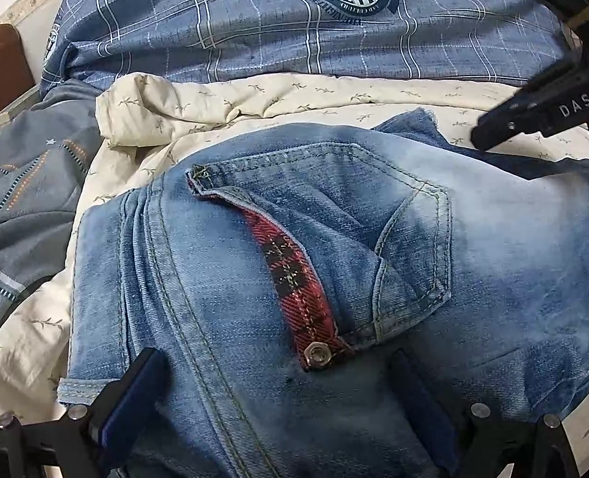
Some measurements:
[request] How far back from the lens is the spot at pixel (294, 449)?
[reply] 7.4cm.
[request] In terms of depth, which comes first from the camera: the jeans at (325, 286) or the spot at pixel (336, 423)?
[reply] The spot at pixel (336, 423).
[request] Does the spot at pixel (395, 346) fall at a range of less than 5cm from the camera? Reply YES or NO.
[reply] NO.
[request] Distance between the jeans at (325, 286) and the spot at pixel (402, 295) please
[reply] 3.5cm.
